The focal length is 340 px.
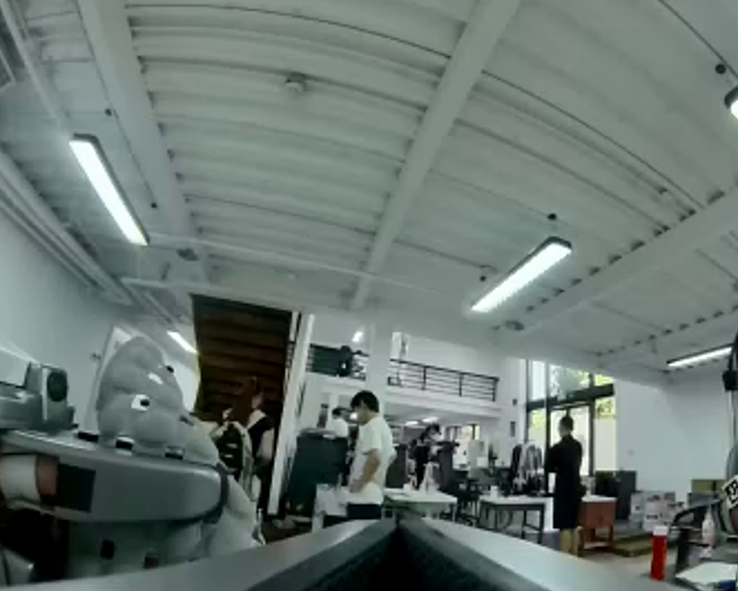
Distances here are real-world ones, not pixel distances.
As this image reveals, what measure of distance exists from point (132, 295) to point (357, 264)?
268.3cm

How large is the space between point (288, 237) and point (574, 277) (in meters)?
2.521

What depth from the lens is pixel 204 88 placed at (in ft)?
5.524

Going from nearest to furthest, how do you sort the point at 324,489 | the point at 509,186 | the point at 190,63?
the point at 190,63 → the point at 509,186 → the point at 324,489

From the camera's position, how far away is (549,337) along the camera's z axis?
155.35 inches

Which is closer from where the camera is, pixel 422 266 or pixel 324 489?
pixel 324 489

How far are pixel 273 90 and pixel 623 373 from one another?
5236mm

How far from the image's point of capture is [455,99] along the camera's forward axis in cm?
142.2

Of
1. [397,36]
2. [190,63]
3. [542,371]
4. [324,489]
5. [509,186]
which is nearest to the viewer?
[397,36]

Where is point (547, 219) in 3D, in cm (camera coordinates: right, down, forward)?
(122.7, -56.1, 217.2)

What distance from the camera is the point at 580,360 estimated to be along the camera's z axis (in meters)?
4.022

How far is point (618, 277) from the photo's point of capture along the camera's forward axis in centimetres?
229.1

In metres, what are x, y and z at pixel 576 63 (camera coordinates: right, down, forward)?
(0.889, -1.082, 1.236)

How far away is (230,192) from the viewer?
8.106ft

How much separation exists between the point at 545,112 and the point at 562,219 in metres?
0.873

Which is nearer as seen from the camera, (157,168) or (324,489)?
(157,168)

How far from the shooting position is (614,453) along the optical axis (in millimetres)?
4163

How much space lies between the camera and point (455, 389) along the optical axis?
15.493 ft

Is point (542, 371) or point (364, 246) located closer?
point (364, 246)

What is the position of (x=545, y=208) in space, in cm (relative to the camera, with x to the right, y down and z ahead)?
(116.3, -61.4, 208.7)

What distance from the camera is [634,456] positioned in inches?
157.10

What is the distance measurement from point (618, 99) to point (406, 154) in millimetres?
1163

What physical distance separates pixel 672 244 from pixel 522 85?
5.154ft
